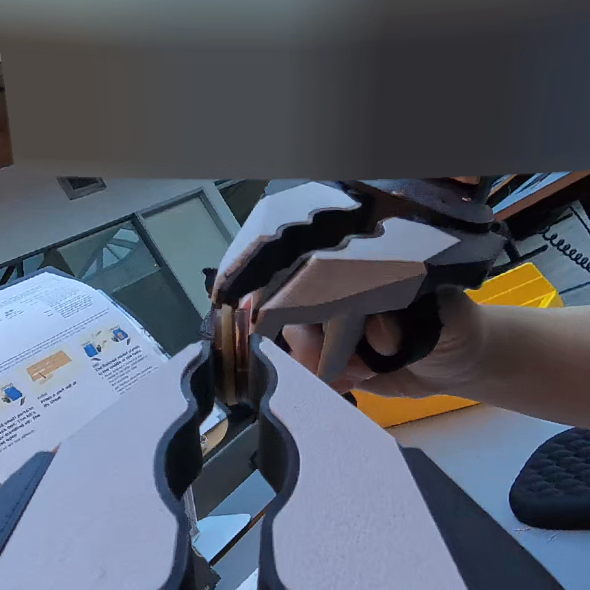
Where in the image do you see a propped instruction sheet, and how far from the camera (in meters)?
(33,363), 0.704 meters

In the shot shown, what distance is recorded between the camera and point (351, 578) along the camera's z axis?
0.068 metres

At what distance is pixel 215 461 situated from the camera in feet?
12.824

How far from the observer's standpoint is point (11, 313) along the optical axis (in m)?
0.770

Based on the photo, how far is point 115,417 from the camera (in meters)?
0.098
